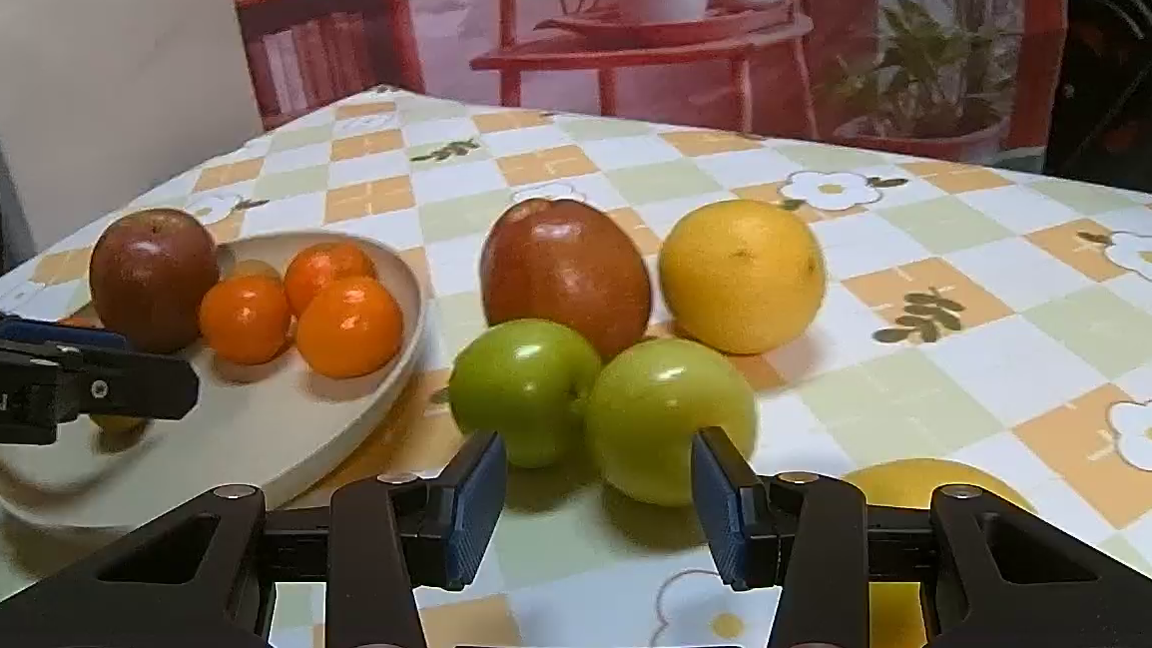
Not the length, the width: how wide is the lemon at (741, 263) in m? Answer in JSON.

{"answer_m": 0.057}

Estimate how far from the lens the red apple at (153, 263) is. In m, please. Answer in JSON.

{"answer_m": 0.271}

